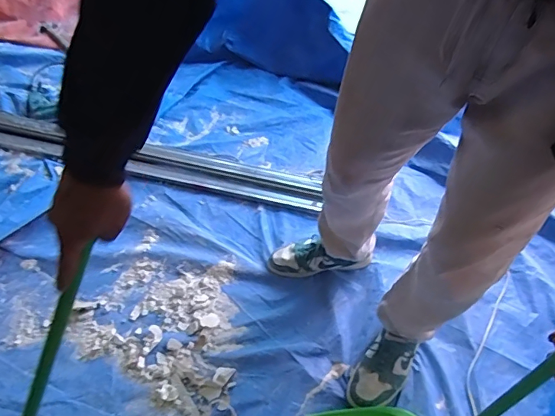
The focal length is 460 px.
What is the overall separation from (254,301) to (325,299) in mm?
191

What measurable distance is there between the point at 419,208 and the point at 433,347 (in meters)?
0.482

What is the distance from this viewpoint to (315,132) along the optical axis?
5.536 feet

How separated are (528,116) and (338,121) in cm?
29.7

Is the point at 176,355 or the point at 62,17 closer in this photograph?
the point at 176,355

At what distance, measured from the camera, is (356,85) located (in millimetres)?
696

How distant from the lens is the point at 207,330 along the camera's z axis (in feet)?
3.726

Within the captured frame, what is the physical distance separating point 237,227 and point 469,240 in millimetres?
834

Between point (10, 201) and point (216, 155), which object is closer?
point (10, 201)

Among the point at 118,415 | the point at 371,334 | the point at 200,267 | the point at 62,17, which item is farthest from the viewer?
the point at 62,17

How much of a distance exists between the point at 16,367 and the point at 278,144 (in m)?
1.052

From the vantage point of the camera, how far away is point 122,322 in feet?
3.771

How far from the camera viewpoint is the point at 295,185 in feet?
4.929

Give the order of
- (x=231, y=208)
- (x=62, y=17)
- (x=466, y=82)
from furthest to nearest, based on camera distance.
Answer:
1. (x=62, y=17)
2. (x=231, y=208)
3. (x=466, y=82)

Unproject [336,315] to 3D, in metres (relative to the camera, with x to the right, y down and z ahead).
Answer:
(0.155, 0.283, 1.176)

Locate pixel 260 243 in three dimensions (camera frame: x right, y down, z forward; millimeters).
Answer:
(-51, 108, 1352)

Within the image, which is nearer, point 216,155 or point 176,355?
point 176,355

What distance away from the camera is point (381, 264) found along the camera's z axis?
127.0 centimetres

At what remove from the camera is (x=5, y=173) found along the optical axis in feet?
4.986

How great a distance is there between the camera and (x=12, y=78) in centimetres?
187.5

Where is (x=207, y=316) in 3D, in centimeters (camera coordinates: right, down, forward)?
(-18.1, 28.3, 116.6)

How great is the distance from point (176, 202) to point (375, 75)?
36.30 inches

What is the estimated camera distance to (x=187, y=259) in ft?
4.218
